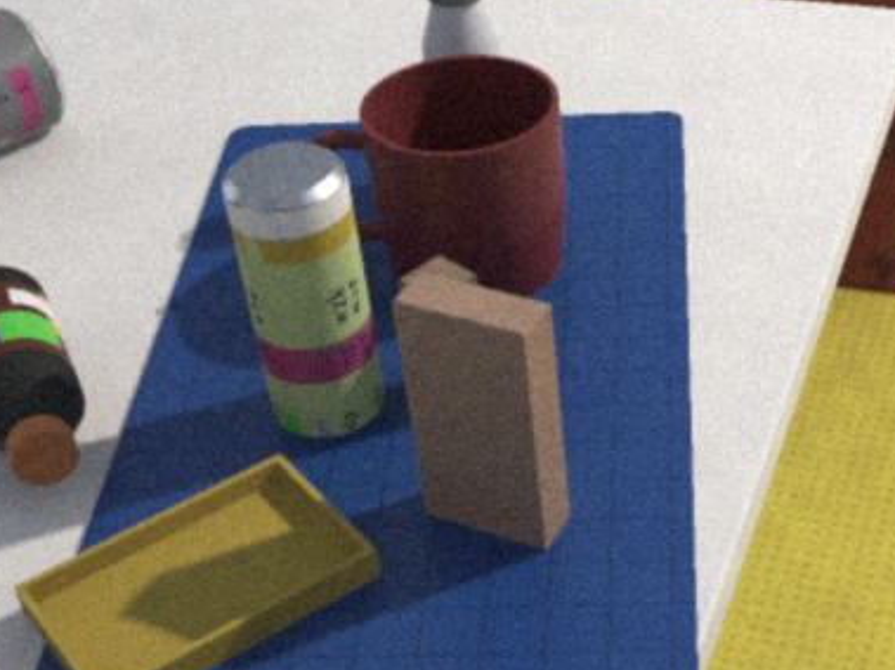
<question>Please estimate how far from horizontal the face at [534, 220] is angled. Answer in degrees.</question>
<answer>87 degrees</answer>
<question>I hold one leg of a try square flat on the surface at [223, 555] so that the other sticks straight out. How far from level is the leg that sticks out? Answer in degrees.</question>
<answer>90 degrees</answer>
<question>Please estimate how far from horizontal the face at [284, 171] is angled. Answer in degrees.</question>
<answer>0 degrees</answer>
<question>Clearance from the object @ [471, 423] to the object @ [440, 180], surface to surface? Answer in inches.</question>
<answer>5 inches</answer>
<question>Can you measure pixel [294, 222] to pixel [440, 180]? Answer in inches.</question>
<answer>5 inches</answer>
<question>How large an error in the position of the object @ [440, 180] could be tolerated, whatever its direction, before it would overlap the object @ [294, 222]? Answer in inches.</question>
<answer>2 inches</answer>
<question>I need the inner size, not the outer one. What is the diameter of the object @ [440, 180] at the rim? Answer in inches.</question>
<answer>4 inches</answer>
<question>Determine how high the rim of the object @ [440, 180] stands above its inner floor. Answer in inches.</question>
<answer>4 inches</answer>
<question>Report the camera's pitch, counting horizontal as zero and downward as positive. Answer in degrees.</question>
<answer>37 degrees</answer>
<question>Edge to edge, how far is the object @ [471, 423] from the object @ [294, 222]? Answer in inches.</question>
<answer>2 inches</answer>
